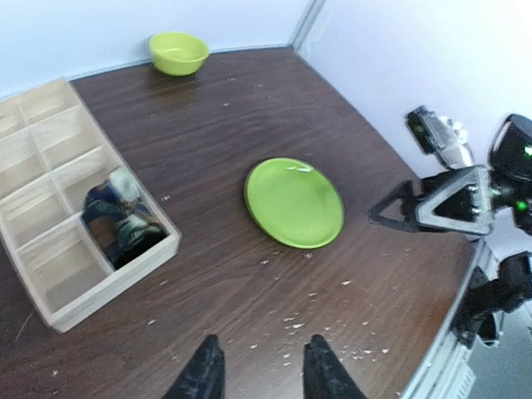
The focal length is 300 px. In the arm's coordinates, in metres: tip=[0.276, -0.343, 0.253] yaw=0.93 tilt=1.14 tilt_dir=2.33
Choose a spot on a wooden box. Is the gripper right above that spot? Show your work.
Wooden box: pixel (17, 156)
Going straight down, the gripper lands at: (184, 379)
Offset right in the image ≈ -0.270 m
Offset up in the image ≈ 0.212 m
Image right, in the arm's axes = (cos(yaw), sin(yaw)) = (cos(0.93), sin(0.93)) = (0.598, 0.802)
Image up, in the arm's axes = (-sin(yaw), cos(yaw)) = (-0.802, 0.598)
Move = offset right × image right + offset up × image up = -0.270 × (0.598, 0.802) + 0.212 × (-0.802, 0.598) = (-0.331, -0.090) m
Goal = tip + move = (0.276, -0.343) + (-0.331, -0.090) = (-0.055, -0.433) m
Distance to move = √((-0.331)² + (-0.090)²) = 0.343 m
Lined up (within 0.02 m)? 0.343 ≥ 0.02, so no
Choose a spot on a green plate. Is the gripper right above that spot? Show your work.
Green plate: pixel (293, 203)
Going straight down, the gripper lands at: (184, 379)
Offset right in the image ≈ 0.128 m
Offset up in the image ≈ 0.253 m
Image right, in the arm's axes = (cos(yaw), sin(yaw)) = (cos(0.93), sin(0.93)) = (0.598, 0.802)
Image up, in the arm's axes = (-sin(yaw), cos(yaw)) = (-0.802, 0.598)
Move = offset right × image right + offset up × image up = 0.128 × (0.598, 0.802) + 0.253 × (-0.802, 0.598) = (-0.126, 0.254) m
Goal = tip + move = (0.276, -0.343) + (-0.126, 0.254) = (0.150, -0.089) m
Distance to move = √((-0.126)² + 0.254²) = 0.284 m
Lined up (within 0.02 m)? 0.284 ≥ 0.02, so no
